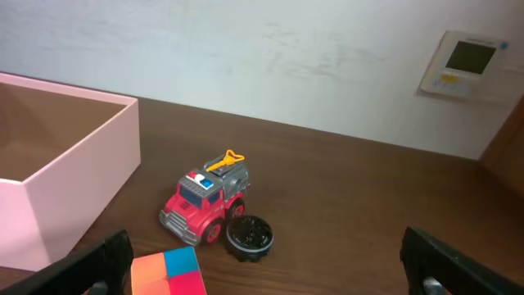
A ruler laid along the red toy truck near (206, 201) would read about 106 millimetres.
